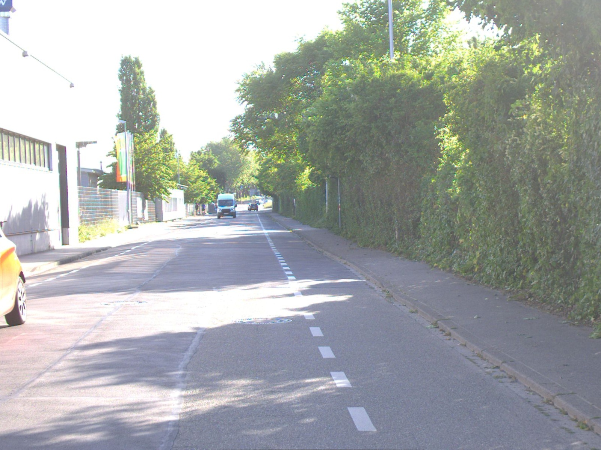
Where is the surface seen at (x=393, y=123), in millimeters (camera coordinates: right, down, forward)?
(2258, -2476, 31374)

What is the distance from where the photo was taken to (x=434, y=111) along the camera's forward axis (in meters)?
30.9

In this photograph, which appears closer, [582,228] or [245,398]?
[245,398]

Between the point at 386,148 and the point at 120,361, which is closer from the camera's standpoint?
the point at 120,361

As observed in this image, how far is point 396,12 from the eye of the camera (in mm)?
36319

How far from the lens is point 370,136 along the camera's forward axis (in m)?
33.3

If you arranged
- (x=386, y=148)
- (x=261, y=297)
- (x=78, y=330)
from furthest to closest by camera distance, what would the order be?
(x=386, y=148)
(x=261, y=297)
(x=78, y=330)

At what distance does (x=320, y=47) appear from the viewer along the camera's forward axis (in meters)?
58.5

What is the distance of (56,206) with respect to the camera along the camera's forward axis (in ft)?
162

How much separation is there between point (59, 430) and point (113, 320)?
797 centimetres

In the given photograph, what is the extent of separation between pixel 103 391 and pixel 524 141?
892cm

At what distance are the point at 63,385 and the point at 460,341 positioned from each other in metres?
5.21

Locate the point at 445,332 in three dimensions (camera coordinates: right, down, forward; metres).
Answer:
(1.71, 1.26, 15.17)

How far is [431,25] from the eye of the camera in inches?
1468

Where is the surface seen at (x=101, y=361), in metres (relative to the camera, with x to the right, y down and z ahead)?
(-1.86, 1.27, 12.08)

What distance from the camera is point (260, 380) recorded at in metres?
11.1

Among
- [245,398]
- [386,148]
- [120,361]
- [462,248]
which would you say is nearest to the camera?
[245,398]

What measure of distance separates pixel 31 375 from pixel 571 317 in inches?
267

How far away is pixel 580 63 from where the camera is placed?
44.5 feet

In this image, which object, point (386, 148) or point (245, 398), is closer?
point (245, 398)

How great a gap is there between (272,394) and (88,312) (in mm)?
8024

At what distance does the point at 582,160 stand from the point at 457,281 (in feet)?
24.4

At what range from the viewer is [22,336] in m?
15.0
